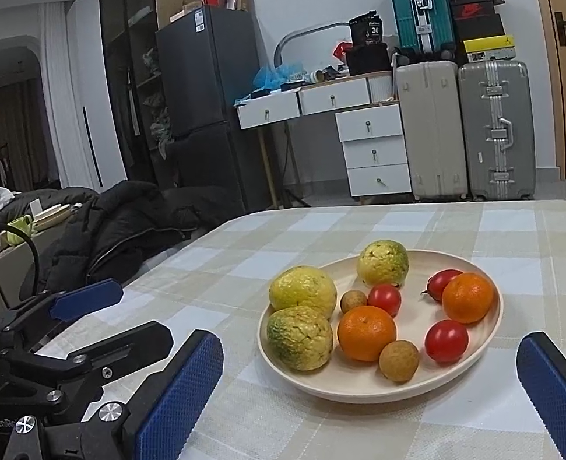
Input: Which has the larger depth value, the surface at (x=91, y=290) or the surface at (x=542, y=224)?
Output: The surface at (x=542, y=224)
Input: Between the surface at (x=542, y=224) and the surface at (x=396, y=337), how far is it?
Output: About 11.4 in
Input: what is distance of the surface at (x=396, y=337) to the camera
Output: About 9.4 in
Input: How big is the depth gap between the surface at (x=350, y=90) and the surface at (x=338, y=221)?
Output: About 46.4 in
